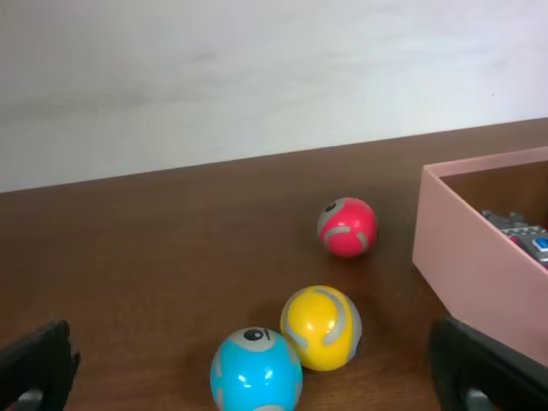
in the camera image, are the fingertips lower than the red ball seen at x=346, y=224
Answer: yes
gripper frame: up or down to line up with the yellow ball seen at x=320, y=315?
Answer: down
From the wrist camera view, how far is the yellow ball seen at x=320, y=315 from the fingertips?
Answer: 16.6 centimetres
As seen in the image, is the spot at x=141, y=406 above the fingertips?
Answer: no
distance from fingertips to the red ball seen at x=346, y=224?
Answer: 26.9 centimetres
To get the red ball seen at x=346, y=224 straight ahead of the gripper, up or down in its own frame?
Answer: down
